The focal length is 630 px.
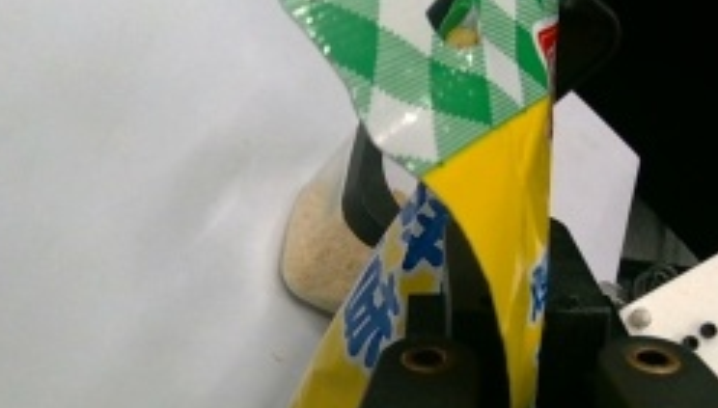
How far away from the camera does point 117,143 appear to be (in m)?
0.299

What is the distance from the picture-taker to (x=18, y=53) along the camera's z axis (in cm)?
29.7

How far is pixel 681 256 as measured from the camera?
1.558 m

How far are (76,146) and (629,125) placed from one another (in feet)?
4.306

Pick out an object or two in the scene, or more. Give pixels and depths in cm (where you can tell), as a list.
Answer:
- yellow film [490, 195]
- tub [322, 244]: 27.4 cm

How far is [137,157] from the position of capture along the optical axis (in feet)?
0.987

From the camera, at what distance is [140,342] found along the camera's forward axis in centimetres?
26.0

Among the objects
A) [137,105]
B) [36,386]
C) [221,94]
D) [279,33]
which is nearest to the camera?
[36,386]

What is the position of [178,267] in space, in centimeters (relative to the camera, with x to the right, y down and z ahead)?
(-7.8, 2.8, 28.5)

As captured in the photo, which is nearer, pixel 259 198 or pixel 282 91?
pixel 259 198

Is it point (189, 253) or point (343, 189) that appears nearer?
point (343, 189)

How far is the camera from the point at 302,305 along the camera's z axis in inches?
12.01

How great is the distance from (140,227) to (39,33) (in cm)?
10.1

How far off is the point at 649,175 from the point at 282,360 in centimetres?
136.7

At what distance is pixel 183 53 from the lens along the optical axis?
34.3 centimetres

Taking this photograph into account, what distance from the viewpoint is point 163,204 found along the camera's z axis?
0.296 meters

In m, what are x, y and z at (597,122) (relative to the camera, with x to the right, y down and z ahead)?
(0.206, -0.070, 0.527)

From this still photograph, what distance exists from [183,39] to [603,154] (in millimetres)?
341
